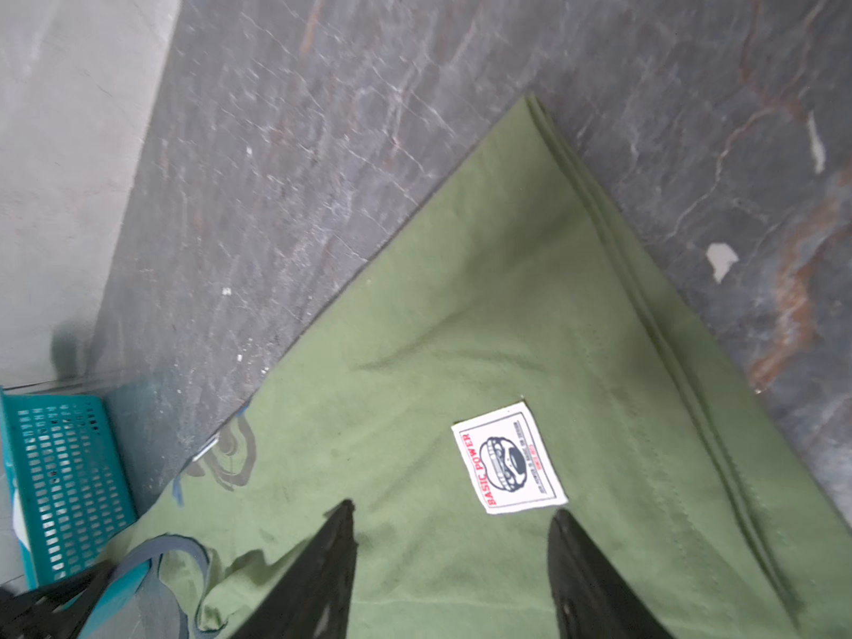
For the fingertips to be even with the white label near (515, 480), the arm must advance 0.049 metres.
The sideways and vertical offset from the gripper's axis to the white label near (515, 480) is 0.024 metres right and 0.041 metres down.
